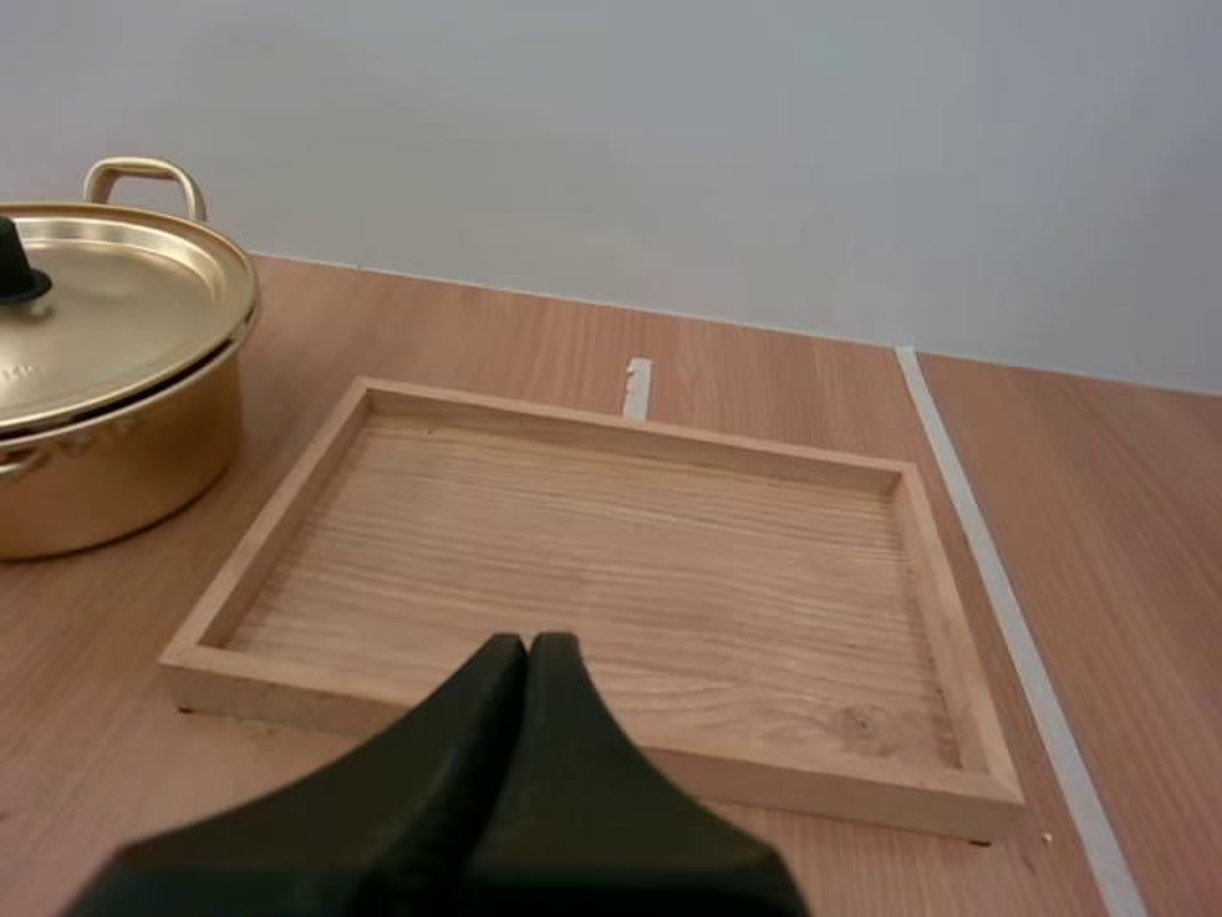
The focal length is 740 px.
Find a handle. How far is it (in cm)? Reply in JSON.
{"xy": [125, 167], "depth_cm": 33.6}
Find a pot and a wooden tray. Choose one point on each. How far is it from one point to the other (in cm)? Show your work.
Pot: pixel (128, 306), depth ≈ 27.6 cm
Wooden tray: pixel (757, 597), depth ≈ 28.7 cm
Gap across the image ≈ 26.3 cm
Depth gap = 28.7 - 27.6 = 1.1 cm
Distance = sqrt(gap across the image^2 + depth gap^2) = sqrt(26.3^2 + 1.1^2) = 26.3 cm
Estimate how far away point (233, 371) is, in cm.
29.6
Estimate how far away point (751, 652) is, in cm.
26.6
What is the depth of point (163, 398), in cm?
24.7
